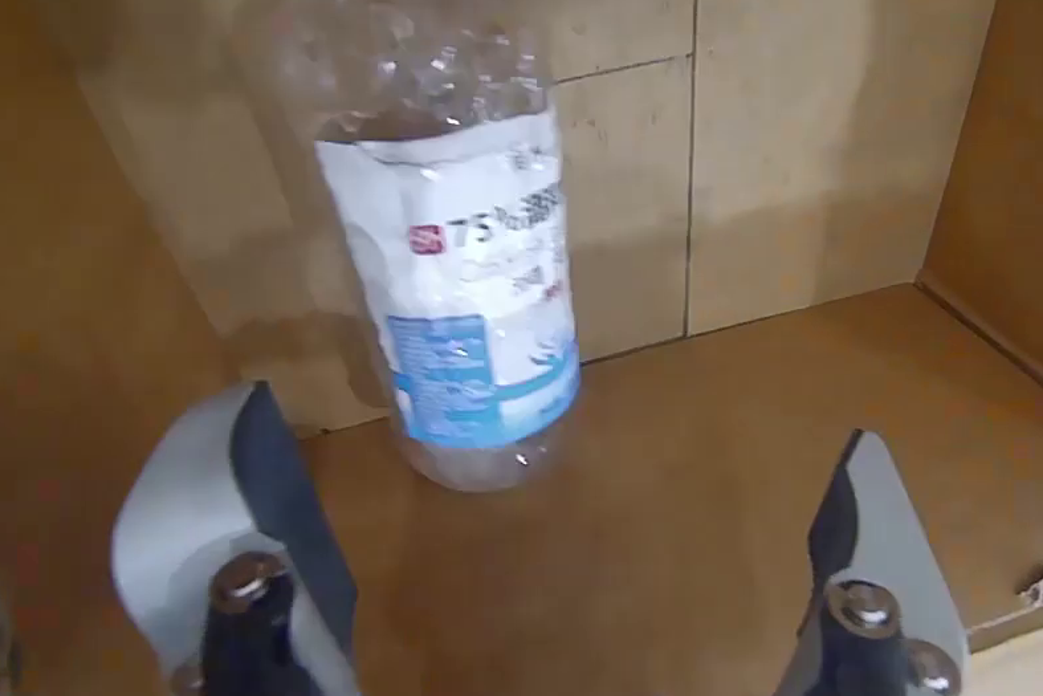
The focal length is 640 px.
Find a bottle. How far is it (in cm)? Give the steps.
Location: (415, 82)
Edges: (313, 149), (545, 70)
Apparent span = √((545 - 313)² + (149 - 70)²) = 245 px
Physical span ≈ 5.7 cm
Depth = focal length · physical span / apparent span = 640 · 5.7 / 245 = 14.9 cm
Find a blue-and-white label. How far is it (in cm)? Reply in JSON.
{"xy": [457, 224], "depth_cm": 15.1}
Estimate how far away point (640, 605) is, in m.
0.188
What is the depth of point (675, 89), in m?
0.206
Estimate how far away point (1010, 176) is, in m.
0.225
